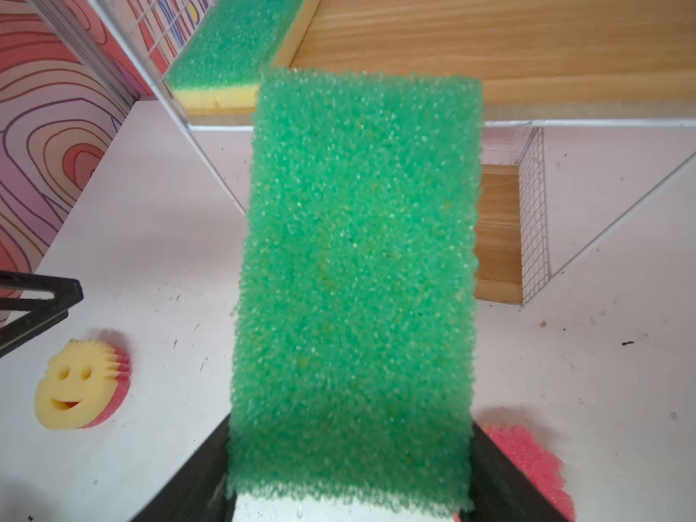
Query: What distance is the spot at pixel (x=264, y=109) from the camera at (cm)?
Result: 8.5 cm
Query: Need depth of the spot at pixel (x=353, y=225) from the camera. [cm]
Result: 8.3 cm
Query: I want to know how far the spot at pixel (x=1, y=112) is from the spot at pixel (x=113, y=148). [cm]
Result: 15.6 cm
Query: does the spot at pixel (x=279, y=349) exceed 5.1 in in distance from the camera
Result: No
